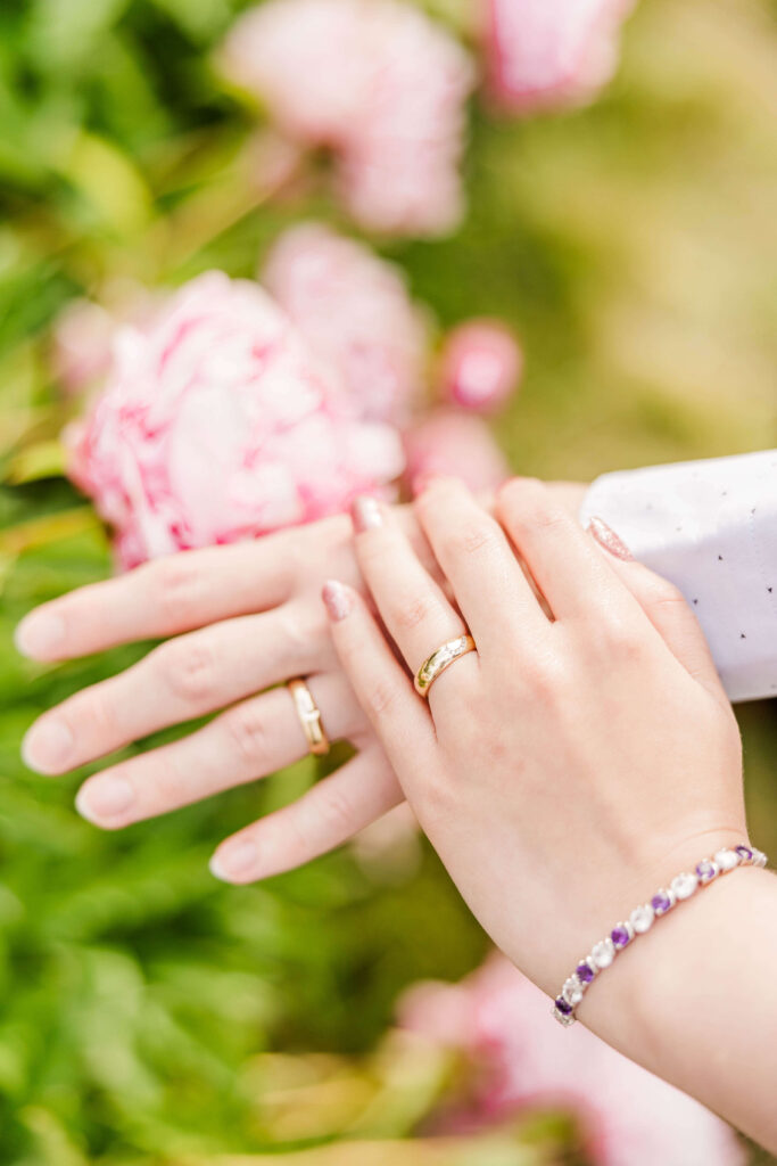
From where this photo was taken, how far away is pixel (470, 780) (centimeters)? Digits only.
33.6
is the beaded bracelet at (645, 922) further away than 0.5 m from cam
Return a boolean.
false
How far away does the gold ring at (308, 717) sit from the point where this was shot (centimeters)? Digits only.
38.7
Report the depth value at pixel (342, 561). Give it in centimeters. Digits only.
39.2
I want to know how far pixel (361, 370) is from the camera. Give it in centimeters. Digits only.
46.5
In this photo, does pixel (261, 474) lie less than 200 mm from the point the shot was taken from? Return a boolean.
false
